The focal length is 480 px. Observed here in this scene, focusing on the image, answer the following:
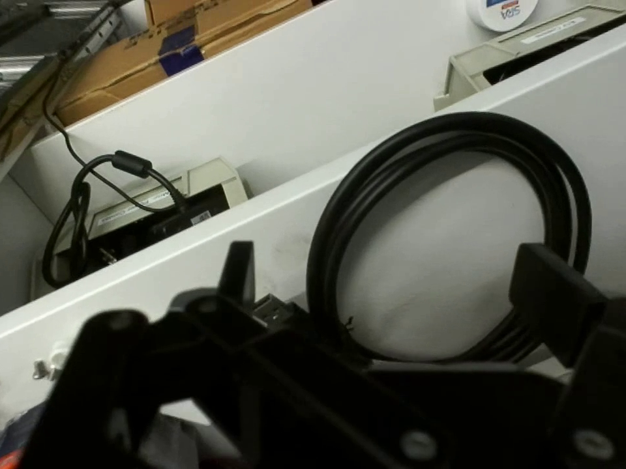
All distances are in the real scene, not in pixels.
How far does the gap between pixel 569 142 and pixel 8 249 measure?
0.440m

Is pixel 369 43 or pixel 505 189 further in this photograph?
pixel 369 43

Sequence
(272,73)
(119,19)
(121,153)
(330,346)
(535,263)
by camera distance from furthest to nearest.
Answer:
(119,19)
(272,73)
(121,153)
(330,346)
(535,263)

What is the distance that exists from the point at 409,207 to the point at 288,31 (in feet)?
1.039

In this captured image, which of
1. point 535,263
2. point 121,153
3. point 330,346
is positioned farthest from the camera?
point 121,153

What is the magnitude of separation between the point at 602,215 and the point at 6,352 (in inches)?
11.60

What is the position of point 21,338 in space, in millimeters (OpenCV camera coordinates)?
(-128, 46, 206)

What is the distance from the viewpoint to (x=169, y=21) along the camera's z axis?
0.762 meters

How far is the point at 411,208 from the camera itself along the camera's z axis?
22.2cm

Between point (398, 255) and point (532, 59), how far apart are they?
0.312m

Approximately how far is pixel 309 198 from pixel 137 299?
8.8 centimetres

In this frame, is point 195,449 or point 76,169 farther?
point 76,169

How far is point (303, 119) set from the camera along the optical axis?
515mm

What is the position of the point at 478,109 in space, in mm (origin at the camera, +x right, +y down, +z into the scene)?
(69, -53, 203)

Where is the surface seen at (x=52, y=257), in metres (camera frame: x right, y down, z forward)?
(-0.243, 0.022, 0.438)

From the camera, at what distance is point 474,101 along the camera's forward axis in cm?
20.8

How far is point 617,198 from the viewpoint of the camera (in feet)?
0.813

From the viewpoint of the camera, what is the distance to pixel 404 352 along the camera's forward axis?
271 mm

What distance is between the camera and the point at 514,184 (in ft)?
0.745

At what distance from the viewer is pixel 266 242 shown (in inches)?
8.26

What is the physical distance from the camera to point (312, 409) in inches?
3.08

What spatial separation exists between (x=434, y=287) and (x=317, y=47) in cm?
32.0

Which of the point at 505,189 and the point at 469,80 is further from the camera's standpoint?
the point at 469,80
